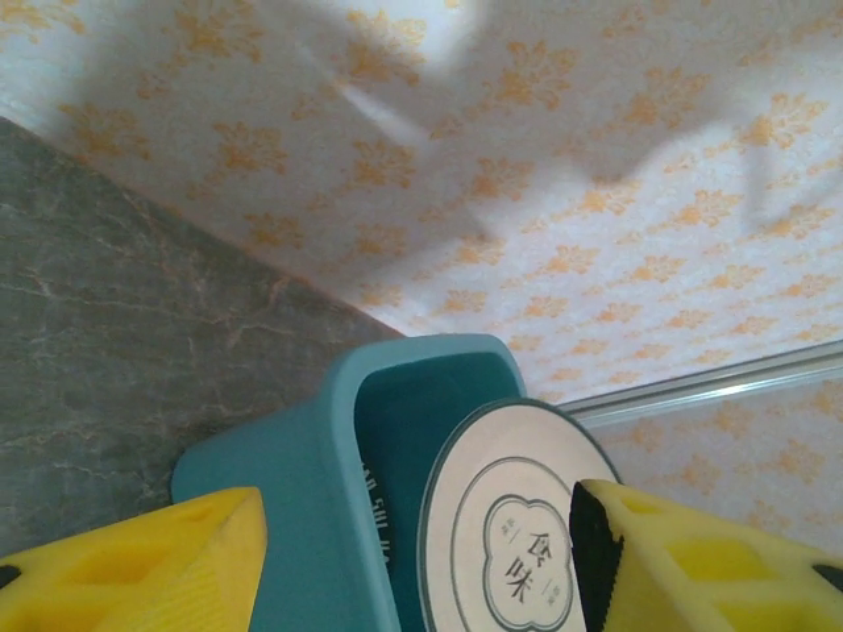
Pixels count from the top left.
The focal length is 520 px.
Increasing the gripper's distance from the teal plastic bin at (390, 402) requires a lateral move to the right.
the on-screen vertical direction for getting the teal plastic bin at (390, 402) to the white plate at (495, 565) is down
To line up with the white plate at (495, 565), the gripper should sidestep right.
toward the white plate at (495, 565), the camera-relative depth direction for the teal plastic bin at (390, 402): closer
